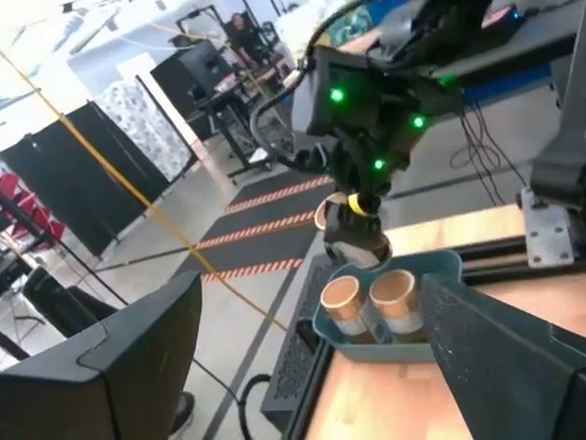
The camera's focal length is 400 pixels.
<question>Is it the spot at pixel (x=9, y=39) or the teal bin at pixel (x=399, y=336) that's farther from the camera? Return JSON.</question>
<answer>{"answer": "spot at pixel (x=9, y=39)"}</answer>
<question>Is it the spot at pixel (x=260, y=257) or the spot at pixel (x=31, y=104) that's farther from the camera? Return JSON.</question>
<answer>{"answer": "spot at pixel (x=31, y=104)"}</answer>
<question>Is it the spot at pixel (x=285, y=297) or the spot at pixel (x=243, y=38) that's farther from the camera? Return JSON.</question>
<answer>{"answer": "spot at pixel (x=243, y=38)"}</answer>
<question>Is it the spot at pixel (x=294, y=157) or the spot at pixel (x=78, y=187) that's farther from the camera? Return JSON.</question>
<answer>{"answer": "spot at pixel (x=78, y=187)"}</answer>
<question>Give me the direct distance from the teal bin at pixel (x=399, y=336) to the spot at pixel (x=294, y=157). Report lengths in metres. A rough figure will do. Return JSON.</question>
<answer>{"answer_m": 0.3}</answer>
